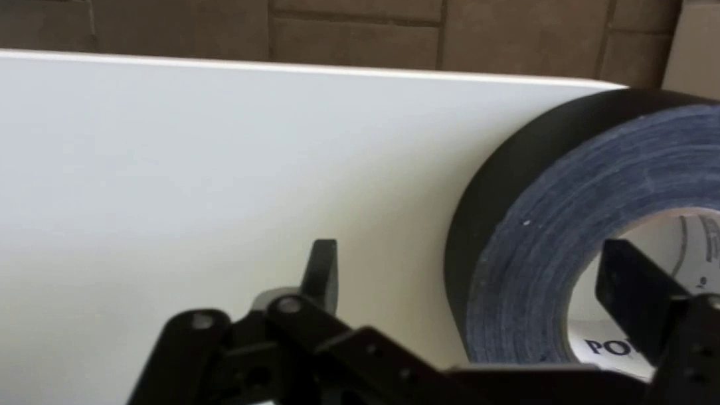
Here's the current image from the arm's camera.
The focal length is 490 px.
The depth of the spot at <382, 317> is 9.8 inches.
The spot at <610, 177> is at a depth of 6.7 inches.
Checking the spot at <484, 68> against the spot at <192, 378>, the farther from the camera turns out to be the spot at <484, 68>.
In camera coordinates, the spot at <524, 20> has a depth of 38.4 inches.
